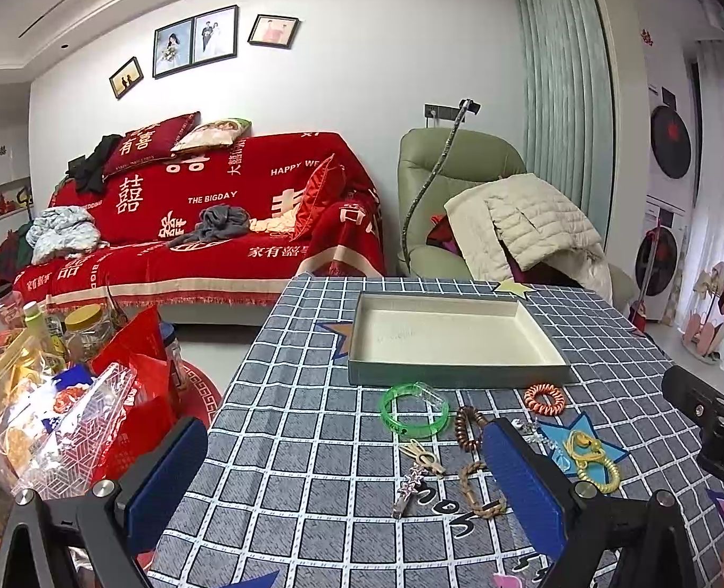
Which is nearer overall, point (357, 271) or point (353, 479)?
point (353, 479)

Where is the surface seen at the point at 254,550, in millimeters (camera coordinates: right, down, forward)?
(-80, 193, 182)

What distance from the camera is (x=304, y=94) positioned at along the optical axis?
5.818 ft

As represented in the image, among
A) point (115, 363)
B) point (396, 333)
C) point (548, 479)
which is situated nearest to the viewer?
point (548, 479)

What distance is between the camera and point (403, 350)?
0.45m

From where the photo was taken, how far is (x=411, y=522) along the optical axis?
0.705ft

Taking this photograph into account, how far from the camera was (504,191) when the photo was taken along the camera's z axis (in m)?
1.02

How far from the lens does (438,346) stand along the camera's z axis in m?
0.46

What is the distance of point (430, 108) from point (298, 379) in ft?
6.47

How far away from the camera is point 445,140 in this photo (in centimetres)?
146.7

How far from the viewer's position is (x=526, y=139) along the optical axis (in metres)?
1.79

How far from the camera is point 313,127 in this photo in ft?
6.08

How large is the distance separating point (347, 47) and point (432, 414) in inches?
85.16

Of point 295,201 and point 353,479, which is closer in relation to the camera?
point 353,479

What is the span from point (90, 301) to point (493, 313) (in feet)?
5.74

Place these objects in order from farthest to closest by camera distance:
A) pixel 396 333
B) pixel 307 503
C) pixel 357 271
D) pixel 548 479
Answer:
pixel 357 271
pixel 396 333
pixel 307 503
pixel 548 479

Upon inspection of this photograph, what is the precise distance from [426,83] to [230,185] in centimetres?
135.2

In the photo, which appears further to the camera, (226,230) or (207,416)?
(226,230)

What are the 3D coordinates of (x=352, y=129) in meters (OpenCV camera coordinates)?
(-0.048, -1.025, 1.855)

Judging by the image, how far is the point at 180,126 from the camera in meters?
1.66

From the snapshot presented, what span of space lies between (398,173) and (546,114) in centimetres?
102.7

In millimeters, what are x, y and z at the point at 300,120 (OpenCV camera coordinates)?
(-366, -1098, 1834)

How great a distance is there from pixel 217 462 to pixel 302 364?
0.599 ft
